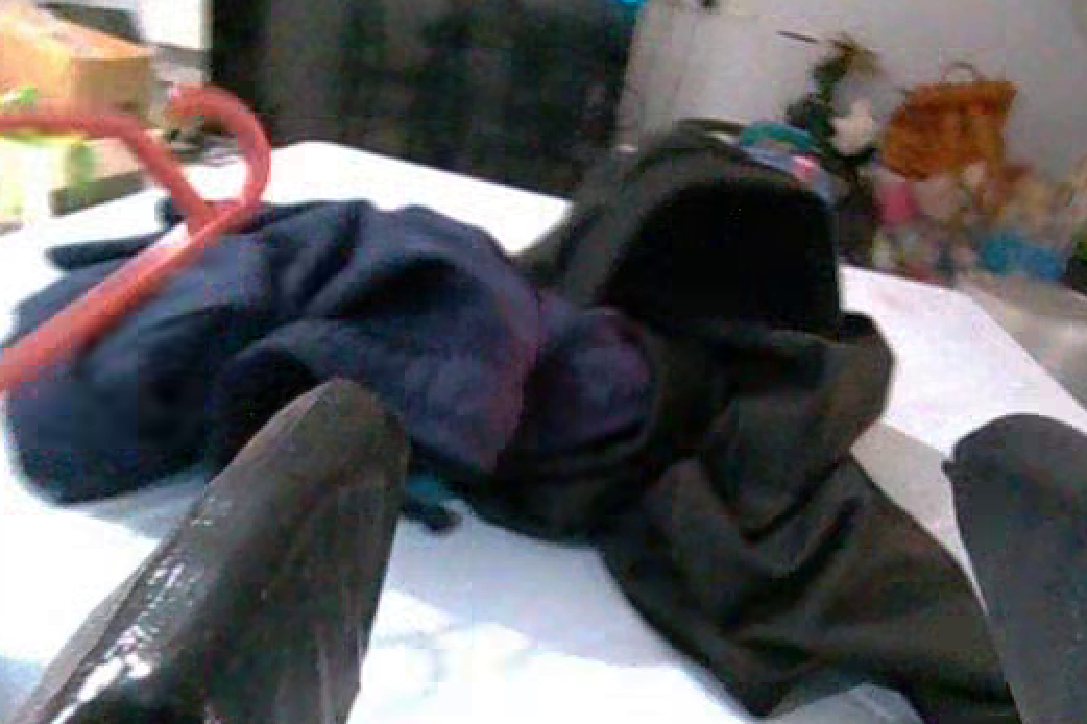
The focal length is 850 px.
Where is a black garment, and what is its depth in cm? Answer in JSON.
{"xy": [760, 549], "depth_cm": 29.7}
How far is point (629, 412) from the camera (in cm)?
33.0
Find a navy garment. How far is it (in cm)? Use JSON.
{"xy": [403, 301], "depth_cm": 31.0}
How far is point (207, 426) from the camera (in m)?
0.32
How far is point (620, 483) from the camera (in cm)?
33.6
